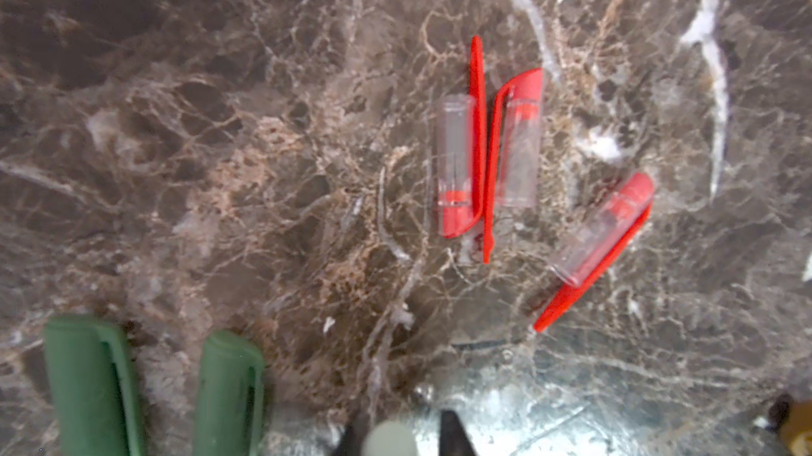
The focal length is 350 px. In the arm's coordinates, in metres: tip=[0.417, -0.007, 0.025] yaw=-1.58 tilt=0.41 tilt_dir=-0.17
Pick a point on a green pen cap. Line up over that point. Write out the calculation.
Green pen cap: at (90, 370)
Going straight down, the gripper lands at: (401, 400)
Gap right in the image: about -0.084 m
Gap up in the image: about 0.015 m
Image right, in the arm's axes = (cos(yaw), sin(yaw)) = (cos(-1.58), sin(-1.58)) = (-0.009, -1.000)
Image up, in the arm's axes = (-sin(yaw), cos(yaw)) = (1.000, -0.009)
Move = gap right * image right + gap up * image up = -0.084 * (-0.009, -1.000) + 0.015 * (1.000, -0.009) = (0.016, 0.084) m
New position = tip + move = (0.417, -0.007) + (0.016, 0.084) = (0.433, 0.077) m
Distance to move = sqrt(0.016^2 + 0.084^2) = 0.086 m
Lined up already (within 0.02 m)? 0.086 >= 0.02, so no
